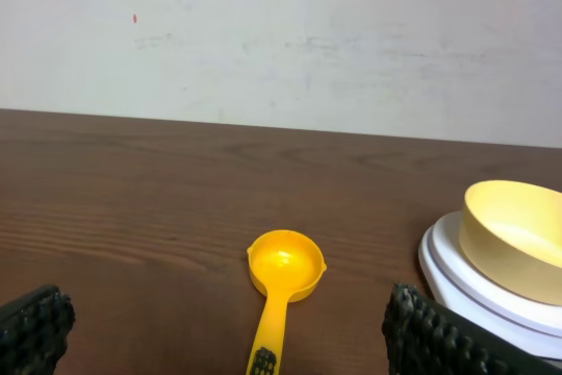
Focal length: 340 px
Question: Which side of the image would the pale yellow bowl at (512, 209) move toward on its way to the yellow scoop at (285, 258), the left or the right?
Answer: left

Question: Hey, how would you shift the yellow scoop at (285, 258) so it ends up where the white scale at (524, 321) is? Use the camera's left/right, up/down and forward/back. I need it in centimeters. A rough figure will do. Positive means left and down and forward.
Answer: [-17, 3, -7]

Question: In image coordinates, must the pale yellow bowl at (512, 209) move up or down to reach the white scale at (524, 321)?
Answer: down

